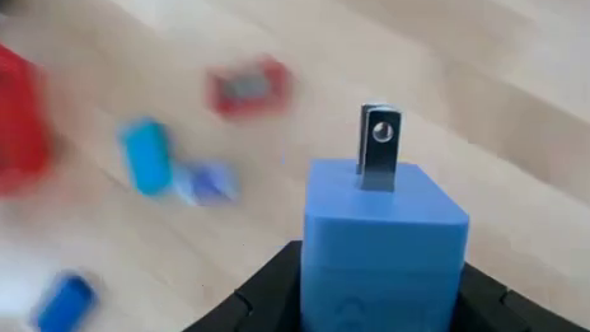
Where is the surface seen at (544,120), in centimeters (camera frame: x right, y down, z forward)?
(16.9, -3.1, 26.9)

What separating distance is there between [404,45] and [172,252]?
263 millimetres

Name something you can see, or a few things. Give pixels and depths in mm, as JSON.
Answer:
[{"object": "blue plug block", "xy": [378, 284], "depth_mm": 69}]

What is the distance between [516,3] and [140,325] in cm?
40.4

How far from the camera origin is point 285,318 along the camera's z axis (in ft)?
0.225

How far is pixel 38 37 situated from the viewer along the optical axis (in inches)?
18.85

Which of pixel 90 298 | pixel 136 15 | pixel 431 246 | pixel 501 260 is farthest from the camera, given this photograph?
pixel 136 15

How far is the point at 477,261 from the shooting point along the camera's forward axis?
0.898 feet

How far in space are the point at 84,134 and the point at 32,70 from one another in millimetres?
109

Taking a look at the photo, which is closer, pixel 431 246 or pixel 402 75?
pixel 431 246

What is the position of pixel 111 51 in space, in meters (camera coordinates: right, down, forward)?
(-0.183, -0.114, 0.434)

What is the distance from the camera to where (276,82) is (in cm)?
34.5

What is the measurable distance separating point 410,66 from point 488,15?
0.212ft

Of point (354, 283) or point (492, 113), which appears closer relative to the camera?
point (354, 283)

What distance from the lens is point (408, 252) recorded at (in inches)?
2.69

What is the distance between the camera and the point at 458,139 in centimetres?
29.0

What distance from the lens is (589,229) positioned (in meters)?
0.250

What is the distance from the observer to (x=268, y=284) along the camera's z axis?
0.255 ft
